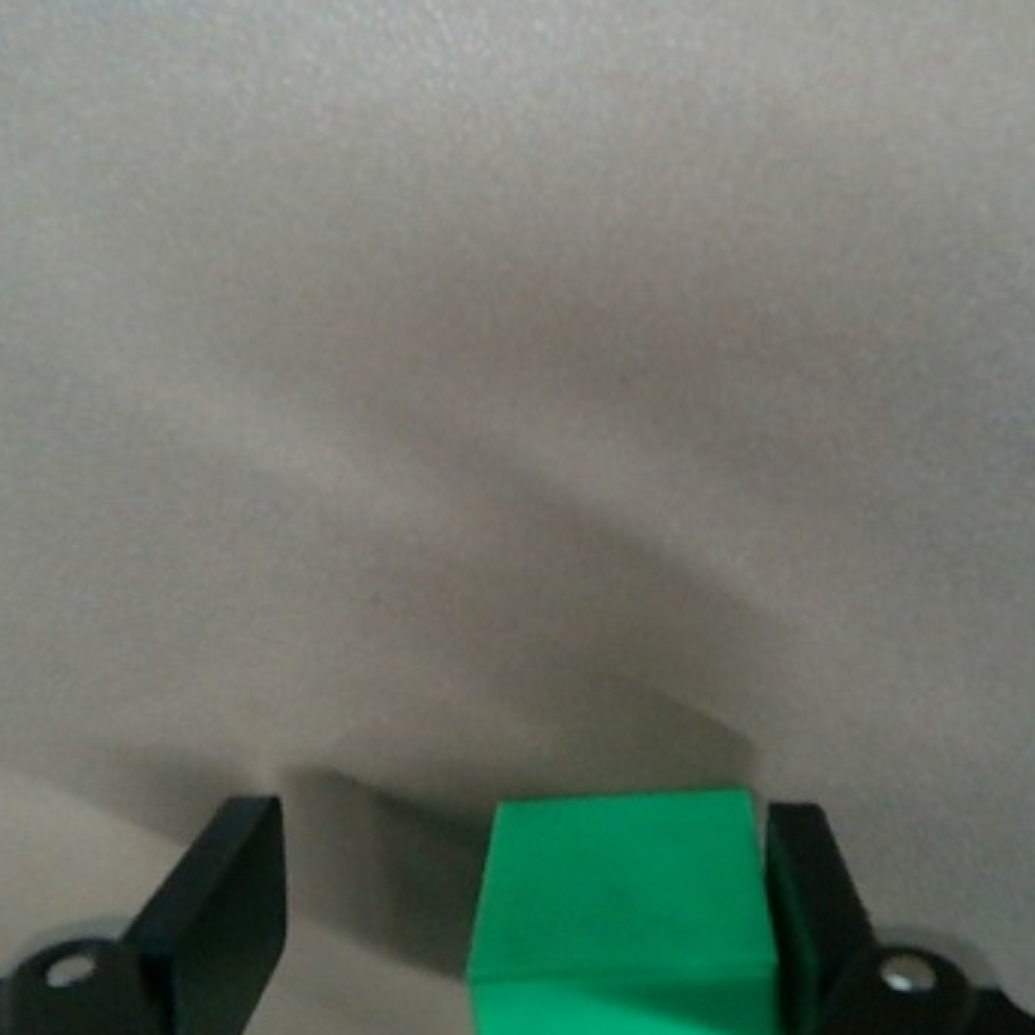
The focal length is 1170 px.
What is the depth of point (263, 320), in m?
0.143
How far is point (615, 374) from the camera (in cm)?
14.3
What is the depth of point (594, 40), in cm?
13.2
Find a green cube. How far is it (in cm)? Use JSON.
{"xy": [624, 967], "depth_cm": 12.2}
